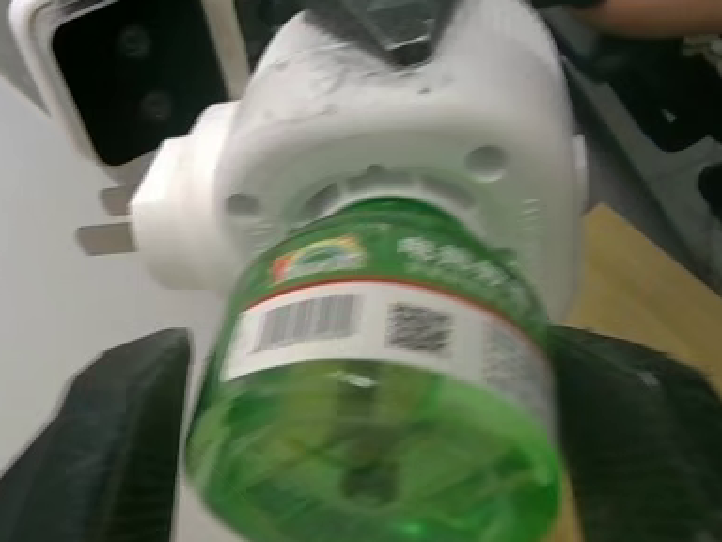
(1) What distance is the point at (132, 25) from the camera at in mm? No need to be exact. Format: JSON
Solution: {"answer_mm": 170}
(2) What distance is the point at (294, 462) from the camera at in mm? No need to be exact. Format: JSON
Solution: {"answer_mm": 84}
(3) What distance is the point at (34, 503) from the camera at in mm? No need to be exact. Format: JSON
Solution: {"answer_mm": 62}
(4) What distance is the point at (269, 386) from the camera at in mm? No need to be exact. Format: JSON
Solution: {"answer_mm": 78}
